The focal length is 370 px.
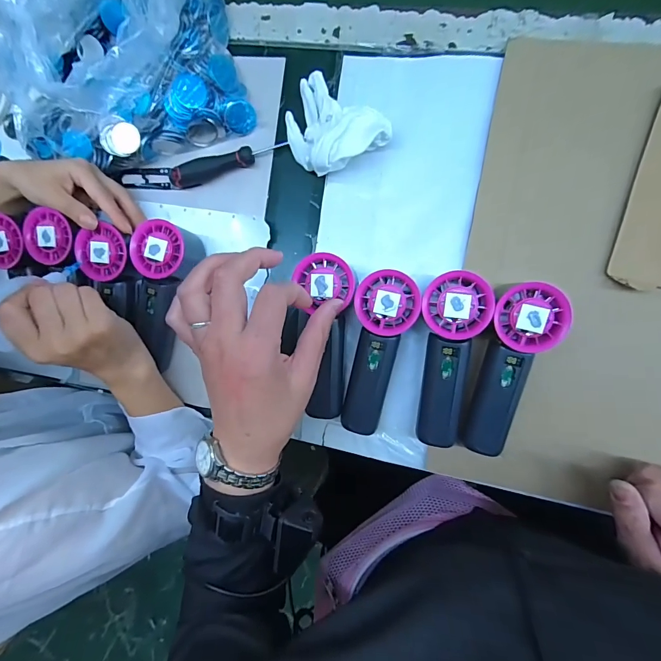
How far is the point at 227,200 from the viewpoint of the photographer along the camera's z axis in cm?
39.7

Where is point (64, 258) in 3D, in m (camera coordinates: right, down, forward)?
(-0.270, -0.073, 0.369)

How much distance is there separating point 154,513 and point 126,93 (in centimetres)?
40.7

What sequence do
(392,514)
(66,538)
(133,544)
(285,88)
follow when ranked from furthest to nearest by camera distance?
(392,514)
(285,88)
(133,544)
(66,538)

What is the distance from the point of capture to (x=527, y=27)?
1.137ft

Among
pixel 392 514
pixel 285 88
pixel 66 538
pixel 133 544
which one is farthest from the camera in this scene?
pixel 392 514

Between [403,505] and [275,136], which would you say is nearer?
[275,136]

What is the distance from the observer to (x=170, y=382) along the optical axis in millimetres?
415

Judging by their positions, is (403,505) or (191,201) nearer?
(191,201)

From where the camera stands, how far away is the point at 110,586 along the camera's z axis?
48.35 inches

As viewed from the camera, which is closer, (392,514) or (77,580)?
(77,580)

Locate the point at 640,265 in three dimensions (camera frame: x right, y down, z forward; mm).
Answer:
(272, -57, 328)

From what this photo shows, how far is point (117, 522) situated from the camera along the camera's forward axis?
1.040ft

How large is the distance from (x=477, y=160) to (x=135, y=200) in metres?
0.358

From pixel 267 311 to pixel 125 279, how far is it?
229mm

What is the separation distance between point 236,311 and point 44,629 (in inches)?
70.37

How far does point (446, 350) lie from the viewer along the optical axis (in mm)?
324

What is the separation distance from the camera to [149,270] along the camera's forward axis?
35.8cm

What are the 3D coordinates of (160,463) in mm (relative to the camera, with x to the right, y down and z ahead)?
(-174, 136, 373)

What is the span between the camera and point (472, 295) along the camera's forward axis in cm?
30.5

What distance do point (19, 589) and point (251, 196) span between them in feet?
1.229

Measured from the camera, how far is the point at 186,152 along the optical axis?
39.9 cm

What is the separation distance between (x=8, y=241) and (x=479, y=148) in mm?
483
